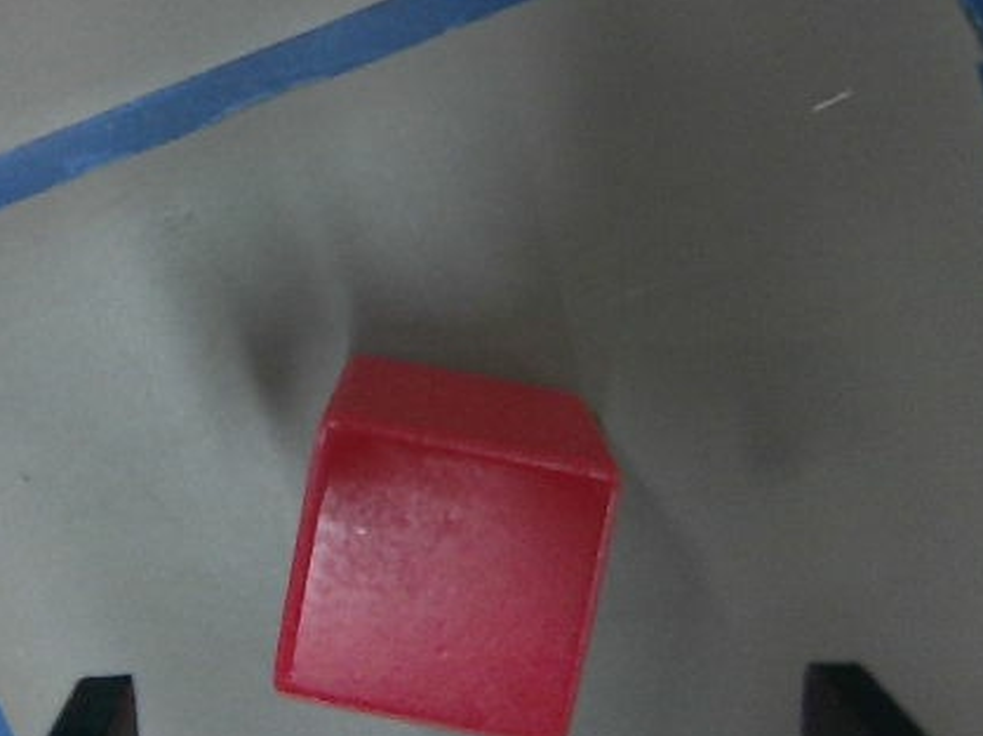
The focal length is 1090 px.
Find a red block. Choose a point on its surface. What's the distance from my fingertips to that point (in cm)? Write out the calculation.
Where the fingertips would meet: at (462, 694), depth ≈ 16.0 cm
Red block: at (462, 492), depth ≈ 16.9 cm
Forward = object depth − fingertip depth = 16.9 − 16.0 = 0.9 cm
Right of the fingertips ≈ 0.1 cm
Down from the fingertips ≈ -2.8 cm
Straight-line distance = √(forward² + right² + down²) = √(0.9² + 0.1² + (-2.8)²) = 2.9 cm
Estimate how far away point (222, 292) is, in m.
0.22
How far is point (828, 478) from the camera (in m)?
0.22
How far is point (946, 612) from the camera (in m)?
0.22
